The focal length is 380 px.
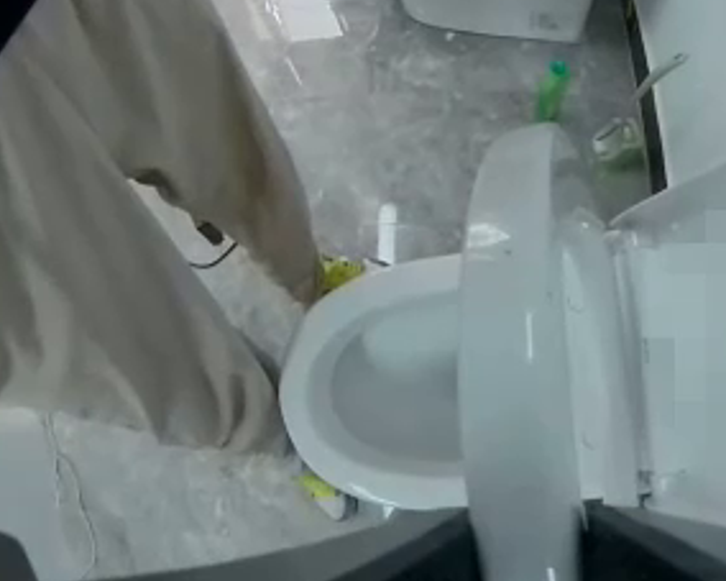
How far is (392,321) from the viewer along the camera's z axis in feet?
2.130

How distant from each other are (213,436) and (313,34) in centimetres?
116.6

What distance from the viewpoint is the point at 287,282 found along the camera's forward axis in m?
0.807

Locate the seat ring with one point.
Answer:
(530,413)

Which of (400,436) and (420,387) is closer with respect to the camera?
(400,436)

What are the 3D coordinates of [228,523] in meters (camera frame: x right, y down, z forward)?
(-0.409, 0.608, 1.024)

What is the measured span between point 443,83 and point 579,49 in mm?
437

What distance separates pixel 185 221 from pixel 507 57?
104.3 cm

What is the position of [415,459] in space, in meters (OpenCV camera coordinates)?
(0.064, 0.249, 0.549)

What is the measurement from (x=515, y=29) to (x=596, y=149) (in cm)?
46.9

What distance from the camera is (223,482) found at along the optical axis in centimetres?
104.2

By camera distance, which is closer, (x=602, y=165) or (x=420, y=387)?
(x=420, y=387)

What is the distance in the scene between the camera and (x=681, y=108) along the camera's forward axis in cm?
64.2

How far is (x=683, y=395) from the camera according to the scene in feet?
1.069

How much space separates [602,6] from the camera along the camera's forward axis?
951 mm

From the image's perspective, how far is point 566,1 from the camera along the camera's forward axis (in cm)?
84.6

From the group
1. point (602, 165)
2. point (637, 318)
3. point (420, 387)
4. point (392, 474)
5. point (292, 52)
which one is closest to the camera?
point (637, 318)

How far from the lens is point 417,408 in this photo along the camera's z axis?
0.681 m
